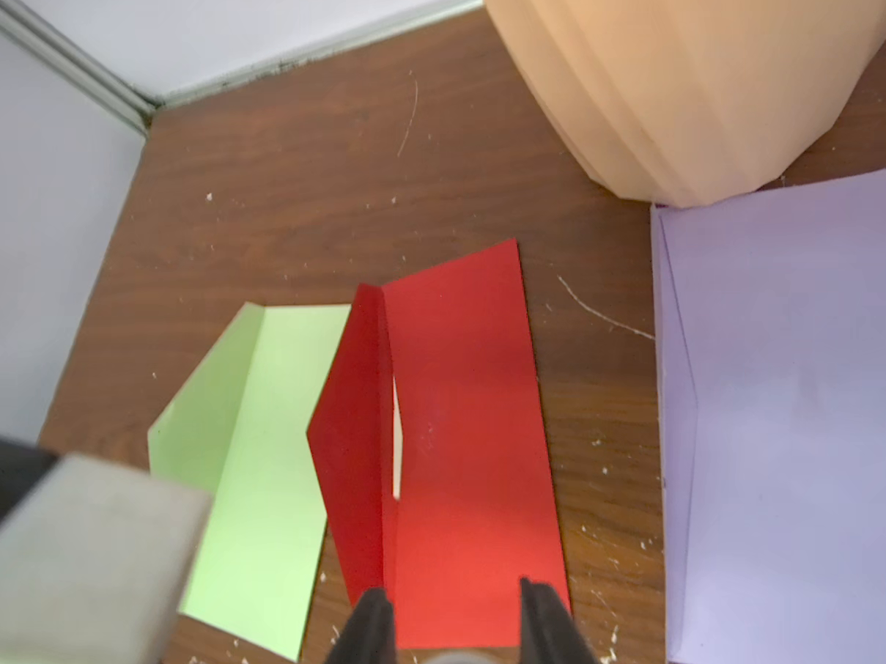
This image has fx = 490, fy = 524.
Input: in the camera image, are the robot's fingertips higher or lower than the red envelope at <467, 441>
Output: lower
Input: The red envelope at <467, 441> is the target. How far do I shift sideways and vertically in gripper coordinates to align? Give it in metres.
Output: 0.018m to the right; 0.111m down
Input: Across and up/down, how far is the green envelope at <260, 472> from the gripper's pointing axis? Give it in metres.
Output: 0.145m to the left; 0.178m down
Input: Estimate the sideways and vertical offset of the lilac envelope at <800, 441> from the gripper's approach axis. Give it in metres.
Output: 0.178m to the right; 0.063m down
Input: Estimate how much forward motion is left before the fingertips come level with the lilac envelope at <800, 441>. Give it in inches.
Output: 5.2in
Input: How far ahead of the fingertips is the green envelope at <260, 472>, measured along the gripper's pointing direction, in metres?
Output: 0.241m
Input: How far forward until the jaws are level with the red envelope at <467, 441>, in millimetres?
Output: 194mm
